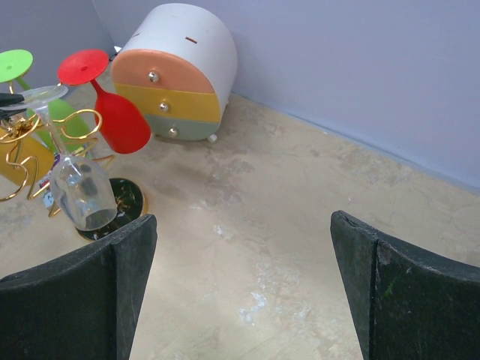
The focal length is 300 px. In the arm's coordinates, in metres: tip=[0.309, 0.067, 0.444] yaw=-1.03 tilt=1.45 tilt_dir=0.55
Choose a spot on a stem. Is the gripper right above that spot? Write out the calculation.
Stem: at (42, 112)
Going straight down, the gripper lands at: (260, 322)
Error right in the picture ≈ -0.233 m
Error up in the picture ≈ 0.176 m
Picture right, in the arm's axes = (cos(yaw), sin(yaw)) = (cos(-1.03), sin(-1.03)) = (0.515, -0.857)
Picture up, in the arm's axes = (-sin(yaw), cos(yaw)) = (0.857, 0.515)
Move = error right · picture right + error up · picture up = -0.233 · (0.515, -0.857) + 0.176 · (0.857, 0.515) = (0.031, 0.290) m
Goal = tip + move = (0.309, 0.067) + (0.031, 0.290) = (0.340, 0.357) m
Length of the move = √(0.031² + 0.290²) = 0.292 m
Lined up (within 0.02 m)? 0.292 ≥ 0.02, so no
